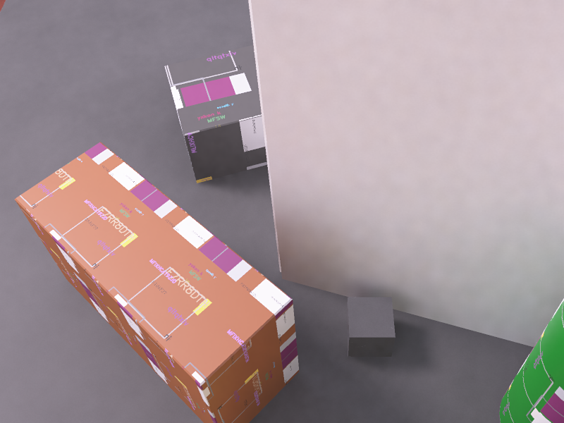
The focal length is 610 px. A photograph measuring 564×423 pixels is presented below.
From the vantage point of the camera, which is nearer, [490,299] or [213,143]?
[490,299]

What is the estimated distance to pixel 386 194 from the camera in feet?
1.04

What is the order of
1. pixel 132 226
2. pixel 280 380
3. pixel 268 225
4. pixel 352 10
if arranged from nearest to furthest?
pixel 352 10
pixel 132 226
pixel 280 380
pixel 268 225

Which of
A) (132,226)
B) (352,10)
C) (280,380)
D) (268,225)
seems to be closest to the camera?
(352,10)

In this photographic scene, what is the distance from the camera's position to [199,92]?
46.8cm

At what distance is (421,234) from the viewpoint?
1.094 ft

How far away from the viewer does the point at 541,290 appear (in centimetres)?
33.6

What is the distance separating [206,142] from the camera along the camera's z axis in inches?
17.81

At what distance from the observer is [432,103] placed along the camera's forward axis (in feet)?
0.86

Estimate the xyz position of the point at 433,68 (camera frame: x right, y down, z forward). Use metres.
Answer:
(0.062, -0.058, 0.247)

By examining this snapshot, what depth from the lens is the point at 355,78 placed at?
0.26 meters

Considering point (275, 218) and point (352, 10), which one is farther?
point (275, 218)

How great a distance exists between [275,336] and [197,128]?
0.19 metres

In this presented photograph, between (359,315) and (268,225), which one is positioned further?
(268,225)

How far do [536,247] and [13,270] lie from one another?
35.3cm

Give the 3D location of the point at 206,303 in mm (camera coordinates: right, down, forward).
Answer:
(-38, 47, 310)

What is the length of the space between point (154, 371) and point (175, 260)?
0.323 feet

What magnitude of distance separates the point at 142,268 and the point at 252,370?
80mm

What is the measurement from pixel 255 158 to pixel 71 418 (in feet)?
0.75

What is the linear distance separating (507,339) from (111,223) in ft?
0.84

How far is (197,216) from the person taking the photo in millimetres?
463

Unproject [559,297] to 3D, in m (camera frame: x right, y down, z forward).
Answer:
(0.153, 0.048, 0.336)

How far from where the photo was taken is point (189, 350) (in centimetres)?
29.5
